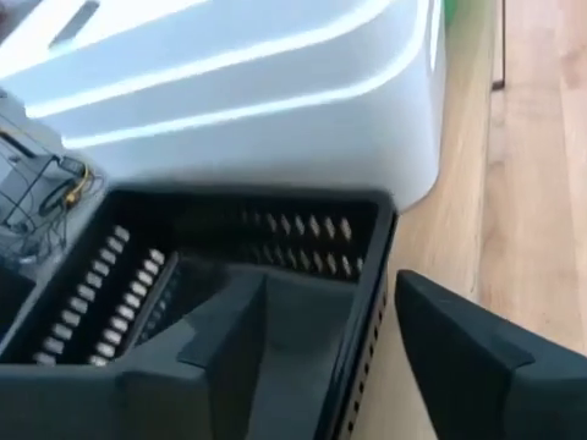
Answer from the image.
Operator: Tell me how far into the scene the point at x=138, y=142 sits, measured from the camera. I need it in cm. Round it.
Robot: around 18cm
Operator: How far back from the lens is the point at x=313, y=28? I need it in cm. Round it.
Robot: around 11cm
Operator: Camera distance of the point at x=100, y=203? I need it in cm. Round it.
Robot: around 19cm
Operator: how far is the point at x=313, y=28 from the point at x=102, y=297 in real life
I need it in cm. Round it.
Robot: around 16cm
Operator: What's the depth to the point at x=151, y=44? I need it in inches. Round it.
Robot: around 5in
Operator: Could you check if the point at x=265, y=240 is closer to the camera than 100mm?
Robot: no
